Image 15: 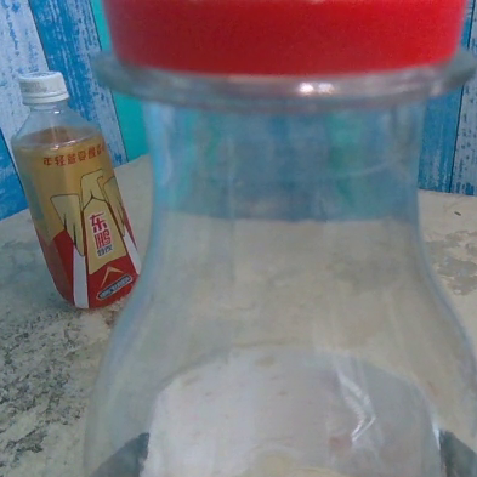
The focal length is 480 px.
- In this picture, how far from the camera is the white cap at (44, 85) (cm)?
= 32.9
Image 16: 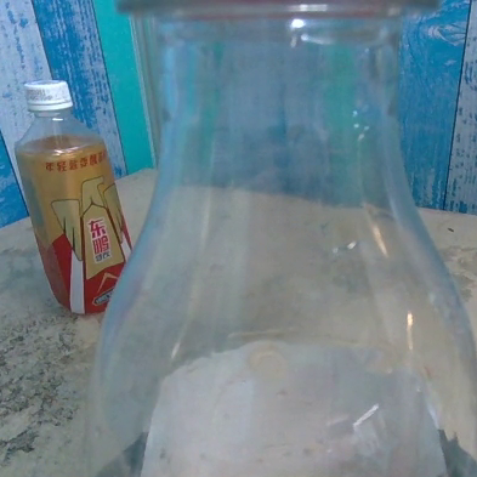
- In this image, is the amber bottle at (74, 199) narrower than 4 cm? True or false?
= False.
